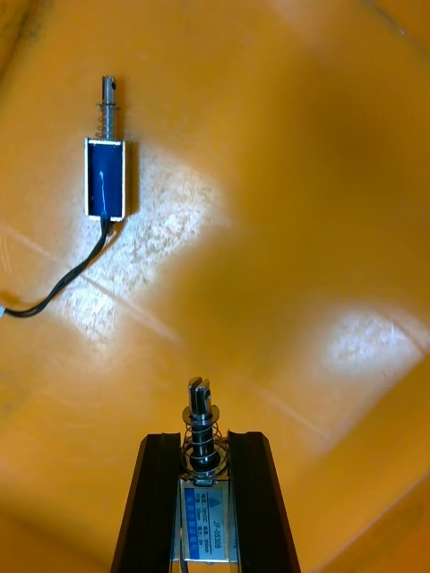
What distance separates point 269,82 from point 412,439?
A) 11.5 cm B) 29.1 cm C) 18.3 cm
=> C)
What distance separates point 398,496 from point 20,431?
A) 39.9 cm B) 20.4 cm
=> B)
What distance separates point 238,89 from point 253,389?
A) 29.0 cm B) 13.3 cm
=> B)
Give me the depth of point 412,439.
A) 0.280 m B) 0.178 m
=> B)
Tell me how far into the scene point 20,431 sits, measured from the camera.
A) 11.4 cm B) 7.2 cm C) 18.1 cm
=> C)
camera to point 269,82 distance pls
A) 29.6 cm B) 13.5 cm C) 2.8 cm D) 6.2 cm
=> B)
